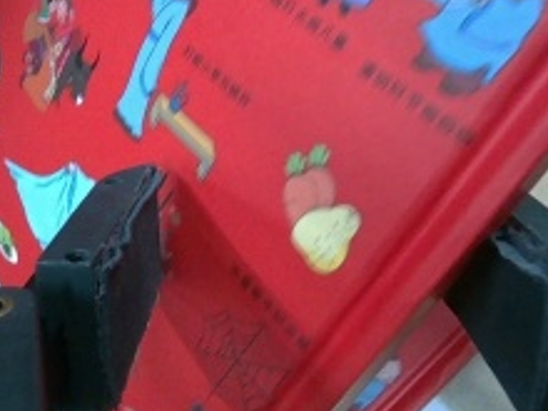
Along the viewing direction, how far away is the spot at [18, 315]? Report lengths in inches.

2.4

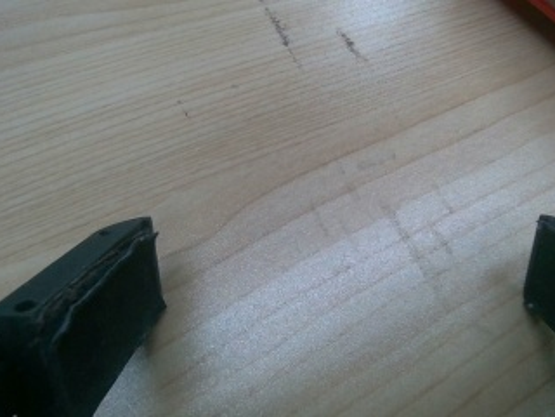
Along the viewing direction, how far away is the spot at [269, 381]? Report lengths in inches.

3.6

